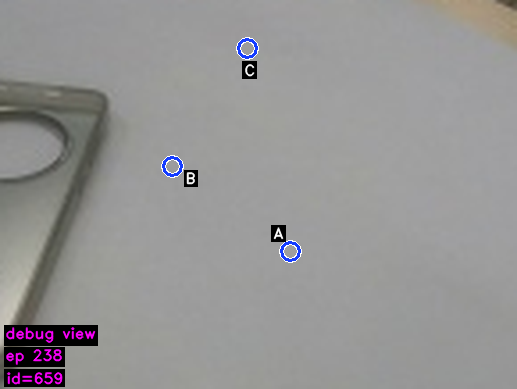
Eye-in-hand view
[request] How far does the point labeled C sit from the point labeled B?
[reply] 122 mm.
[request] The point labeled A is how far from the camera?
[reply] 304 mm.
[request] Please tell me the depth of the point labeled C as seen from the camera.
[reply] 437 mm.
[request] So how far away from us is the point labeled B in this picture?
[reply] 340 mm.
